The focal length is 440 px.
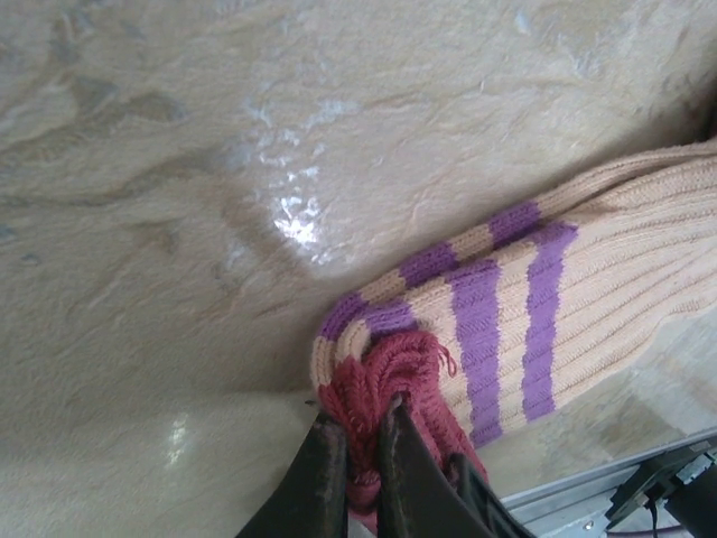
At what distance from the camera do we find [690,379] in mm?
267

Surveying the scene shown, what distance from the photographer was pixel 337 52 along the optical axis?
0.211 ft

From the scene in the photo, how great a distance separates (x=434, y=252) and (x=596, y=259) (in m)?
0.050

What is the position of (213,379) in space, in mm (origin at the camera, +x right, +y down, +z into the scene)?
(-29, 23, 89)

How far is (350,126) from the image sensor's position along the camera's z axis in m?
0.072

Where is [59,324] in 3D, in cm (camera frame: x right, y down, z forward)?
(-4.6, 0.9, 6.8)

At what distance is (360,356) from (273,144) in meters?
0.044

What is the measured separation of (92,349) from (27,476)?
3.3cm

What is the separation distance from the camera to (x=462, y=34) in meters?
0.072

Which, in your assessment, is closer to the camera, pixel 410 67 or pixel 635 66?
pixel 410 67

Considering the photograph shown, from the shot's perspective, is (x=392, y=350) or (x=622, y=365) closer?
(x=392, y=350)

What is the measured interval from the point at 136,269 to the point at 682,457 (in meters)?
0.475

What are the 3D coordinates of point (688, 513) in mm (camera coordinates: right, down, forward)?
(296, 219, 383)

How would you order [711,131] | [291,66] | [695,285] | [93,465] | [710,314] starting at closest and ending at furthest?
[291,66] → [93,465] → [711,131] → [695,285] → [710,314]

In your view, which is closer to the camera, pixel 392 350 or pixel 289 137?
pixel 289 137

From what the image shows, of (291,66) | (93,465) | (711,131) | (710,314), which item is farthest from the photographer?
(710,314)

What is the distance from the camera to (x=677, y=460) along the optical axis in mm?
370

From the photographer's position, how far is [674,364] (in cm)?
23.4

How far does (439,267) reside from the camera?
9.6 cm

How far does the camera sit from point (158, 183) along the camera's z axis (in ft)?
0.208

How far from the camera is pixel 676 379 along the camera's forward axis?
251 mm

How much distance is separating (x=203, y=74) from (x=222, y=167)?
0.53 inches

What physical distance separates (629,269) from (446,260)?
6.6cm
